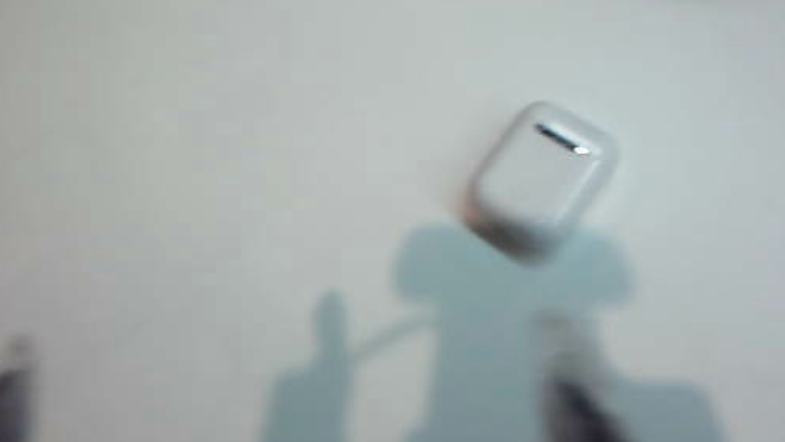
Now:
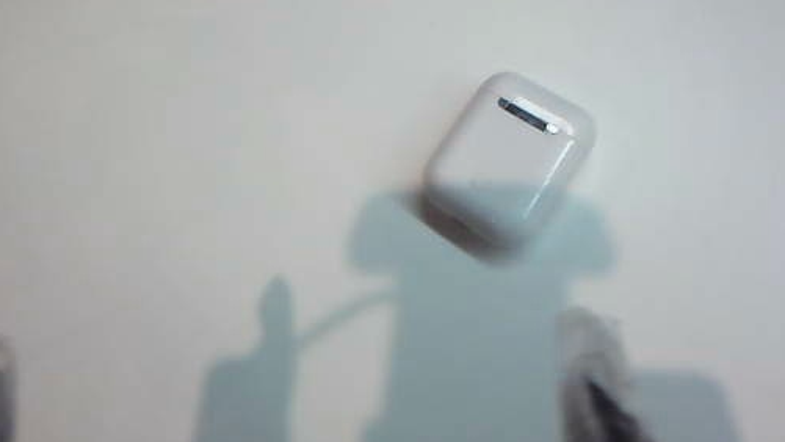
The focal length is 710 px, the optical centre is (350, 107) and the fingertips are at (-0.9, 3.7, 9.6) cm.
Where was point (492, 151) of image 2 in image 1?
[529, 168]
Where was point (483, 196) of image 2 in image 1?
[520, 207]
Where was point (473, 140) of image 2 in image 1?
[513, 159]
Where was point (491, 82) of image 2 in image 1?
[528, 110]
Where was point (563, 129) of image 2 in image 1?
[591, 150]
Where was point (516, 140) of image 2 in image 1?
[549, 159]
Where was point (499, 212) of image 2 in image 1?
[533, 221]
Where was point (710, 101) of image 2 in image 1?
[721, 128]
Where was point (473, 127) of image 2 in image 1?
[513, 148]
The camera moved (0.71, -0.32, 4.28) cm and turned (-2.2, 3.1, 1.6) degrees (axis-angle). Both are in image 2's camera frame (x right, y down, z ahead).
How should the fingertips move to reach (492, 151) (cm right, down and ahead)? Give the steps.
Match in image 1: (529, 168)
Lens distortion: small
Without the rotation = (529, 168) rotated by (2.2, -3.1, -1.6) degrees = (490, 136)
Shift in y = 136 - 151 = -15 px
Pixels from centre = 136 - 107 = 29 px
Depth = (focal length × move down - pixels from centre × move ahead) / shift = (710 × (-0.32) - 29 × 4.28) / (-15) = (-227.2 - 124.12) / (-15) = -351.32 / (-15) = 23.4 cm
Right of the camera = (x - centre x) × depth / focal length = (492 - 350) × 23.4 / 710 = 4.7 cm
Down from the camera = (y - centre y) × depth / focal length = (151 - 107) × 23.4 / 710 = 1.5 cm
From the fingertips = (right, down, depth) - fingertips = (4.7, 1.5, 23.4) - (-0.9, 3.7, 9.6) = (5.6, -2.2, 13.8) cm
Between the fingers? no
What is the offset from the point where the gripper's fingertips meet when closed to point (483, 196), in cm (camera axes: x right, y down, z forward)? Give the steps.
Match in image 1: (520, 207)
Lens distortion: small
Without the rotation = (520, 207) rotated by (2.2, -3.1, -1.6) degrees = (481, 174)
Shift in y = 174 - 196 = -22 px
Pixels from centre = 174 - 107 = 67 px
Depth = (focal length × move down - pixels from centre × move ahead) / shift = (710 × (-0.32) - 67 × 4.28) / (-22) = (-227.2 - 286.76) / (-22) = -513.96 / (-22) = 23.4 cm
Right of the camera = (x - centre x) × depth / focal length = (483 - 350) × 23.4 / 710 = 4.4 cm
Down from the camera = (y - centre y) × depth / focal length = (196 - 107) × 23.4 / 710 = 2.9 cm
From the fingertips = (right, down, depth) - fingertips = (4.4, 2.9, 23.4) - (-0.9, 3.7, 9.6) = (5.3, -0.8, 13.8) cm
Between the fingers? no
